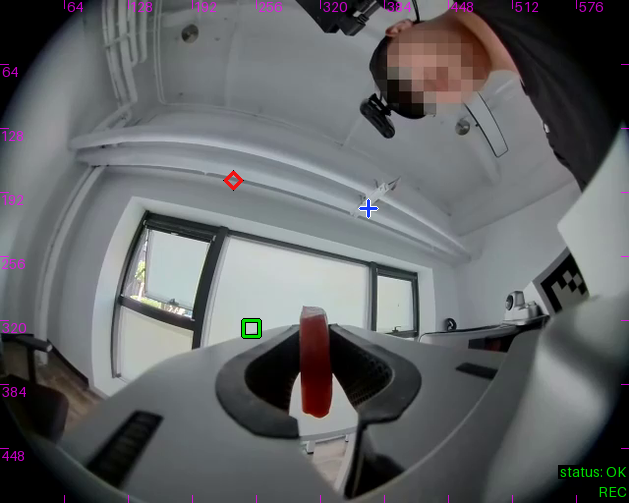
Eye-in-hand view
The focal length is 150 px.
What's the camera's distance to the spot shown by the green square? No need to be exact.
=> approx. 45 inches
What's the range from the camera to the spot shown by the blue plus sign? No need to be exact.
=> approx. 45 inches
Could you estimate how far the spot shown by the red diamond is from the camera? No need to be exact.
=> approx. 39 inches
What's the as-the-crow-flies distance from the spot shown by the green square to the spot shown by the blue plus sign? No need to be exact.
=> approx. 56 inches
